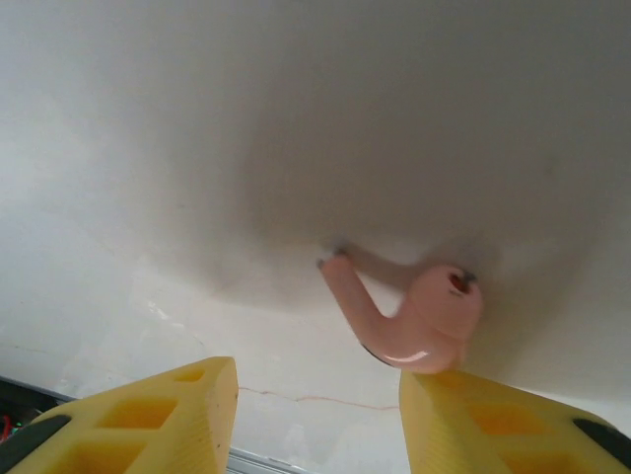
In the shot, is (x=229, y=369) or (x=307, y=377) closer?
(x=229, y=369)

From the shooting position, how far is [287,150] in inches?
2.62

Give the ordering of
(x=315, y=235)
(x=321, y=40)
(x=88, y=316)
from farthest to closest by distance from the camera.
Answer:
(x=88, y=316) > (x=315, y=235) > (x=321, y=40)

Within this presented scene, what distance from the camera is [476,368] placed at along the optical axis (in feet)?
0.292

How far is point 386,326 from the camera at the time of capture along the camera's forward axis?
7.3cm

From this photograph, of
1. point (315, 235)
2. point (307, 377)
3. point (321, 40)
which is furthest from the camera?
point (307, 377)

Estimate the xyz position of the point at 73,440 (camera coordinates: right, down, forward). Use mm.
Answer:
(-36, 30, 57)

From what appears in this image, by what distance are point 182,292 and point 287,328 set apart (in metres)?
0.032

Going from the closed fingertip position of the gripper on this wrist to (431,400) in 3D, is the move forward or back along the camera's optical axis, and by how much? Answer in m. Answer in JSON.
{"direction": "back", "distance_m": 0.023}

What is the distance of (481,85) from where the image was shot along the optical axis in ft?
0.164

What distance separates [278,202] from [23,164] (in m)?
0.068

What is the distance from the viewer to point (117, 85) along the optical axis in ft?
0.227

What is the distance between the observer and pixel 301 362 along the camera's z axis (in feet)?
0.376

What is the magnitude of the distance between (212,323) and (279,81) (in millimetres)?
80

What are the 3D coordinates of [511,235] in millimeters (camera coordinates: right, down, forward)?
(32, 0, 63)

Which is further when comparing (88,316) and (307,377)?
(88,316)

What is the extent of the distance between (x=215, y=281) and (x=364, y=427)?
0.240 feet

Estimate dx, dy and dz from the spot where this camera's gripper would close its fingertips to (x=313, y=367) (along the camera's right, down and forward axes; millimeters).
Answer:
(-2, 5, 20)

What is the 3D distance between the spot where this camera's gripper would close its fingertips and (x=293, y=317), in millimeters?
16

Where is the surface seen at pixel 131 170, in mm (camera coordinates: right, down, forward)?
(-39, -14, 83)

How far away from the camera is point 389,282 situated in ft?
0.262

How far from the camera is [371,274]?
0.262 feet

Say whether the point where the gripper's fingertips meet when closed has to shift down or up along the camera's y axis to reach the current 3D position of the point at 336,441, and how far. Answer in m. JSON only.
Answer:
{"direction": "down", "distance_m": 0.045}

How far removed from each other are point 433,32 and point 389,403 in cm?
9.9

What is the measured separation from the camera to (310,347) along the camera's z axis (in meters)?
0.107

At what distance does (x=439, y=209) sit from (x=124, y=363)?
15.8 centimetres

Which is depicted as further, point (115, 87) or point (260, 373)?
point (260, 373)
